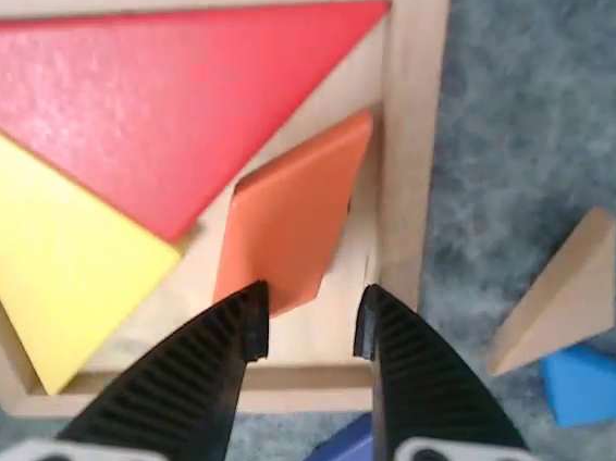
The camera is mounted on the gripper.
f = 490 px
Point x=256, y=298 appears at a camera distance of 0.115 m.
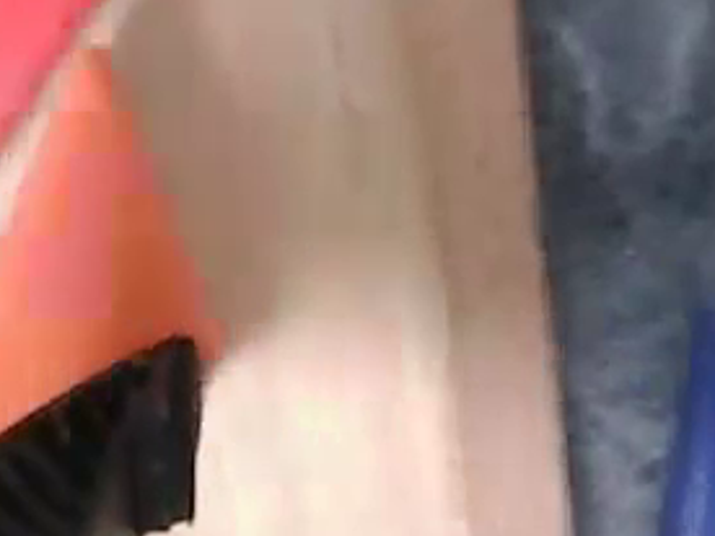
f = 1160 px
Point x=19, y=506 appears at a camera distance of 0.098 m.
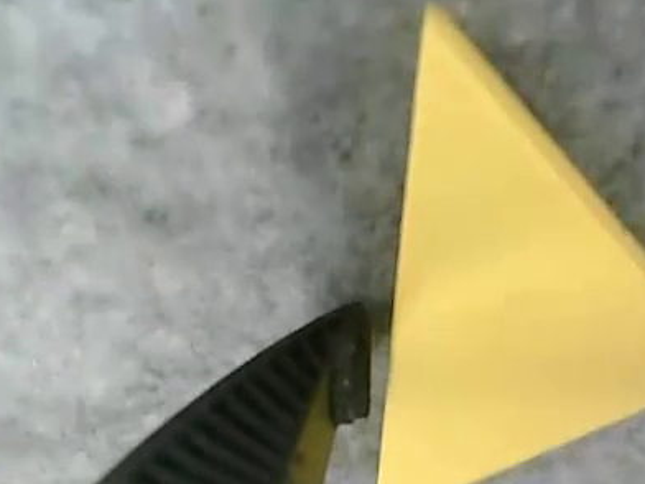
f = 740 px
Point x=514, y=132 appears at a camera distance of 0.091 m.
